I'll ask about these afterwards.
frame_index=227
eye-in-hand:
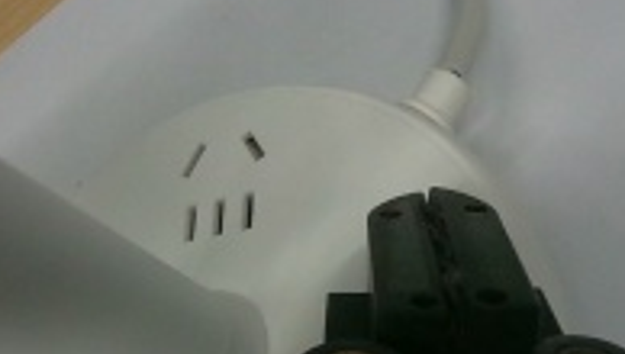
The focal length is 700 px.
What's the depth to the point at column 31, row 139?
9.0 inches
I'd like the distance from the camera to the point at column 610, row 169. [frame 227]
5.5 inches
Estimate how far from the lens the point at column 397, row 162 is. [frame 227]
5.0 inches
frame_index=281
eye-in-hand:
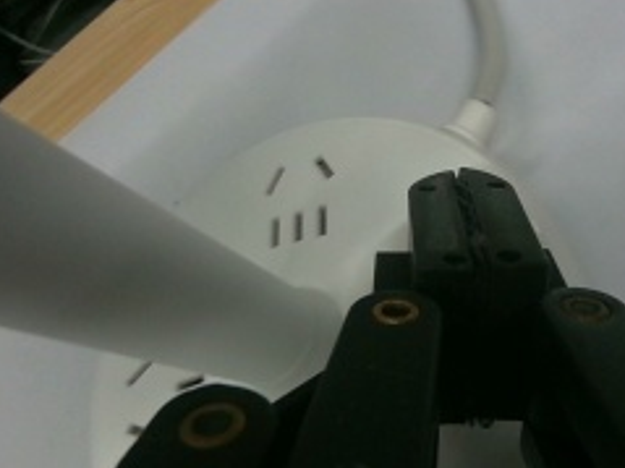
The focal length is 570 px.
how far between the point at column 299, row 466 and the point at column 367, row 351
0.6 inches
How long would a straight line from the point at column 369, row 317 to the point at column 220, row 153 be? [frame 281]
5.8 inches
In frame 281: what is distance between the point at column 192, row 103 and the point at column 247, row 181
3.5 inches
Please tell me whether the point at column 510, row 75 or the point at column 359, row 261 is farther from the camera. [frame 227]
the point at column 510, row 75
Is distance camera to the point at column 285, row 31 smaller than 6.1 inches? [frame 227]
nope
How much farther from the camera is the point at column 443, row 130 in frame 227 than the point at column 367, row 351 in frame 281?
2.7 inches
